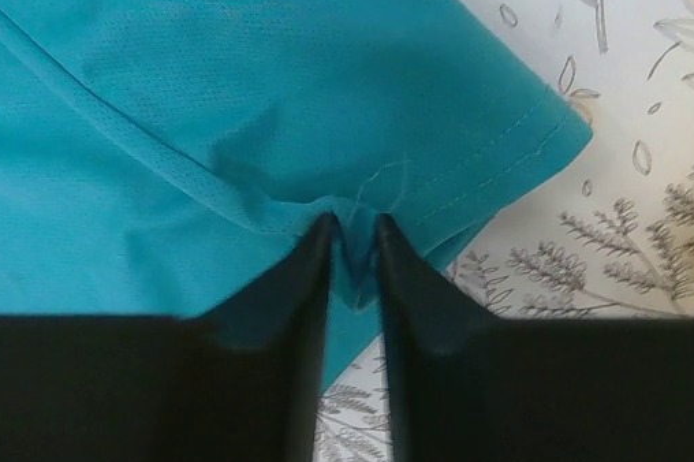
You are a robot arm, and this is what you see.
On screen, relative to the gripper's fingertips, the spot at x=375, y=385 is lower.
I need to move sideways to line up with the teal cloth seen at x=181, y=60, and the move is 5.0 cm left.
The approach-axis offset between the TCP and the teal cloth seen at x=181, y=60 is 4.0 cm.
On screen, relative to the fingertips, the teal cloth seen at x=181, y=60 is higher.
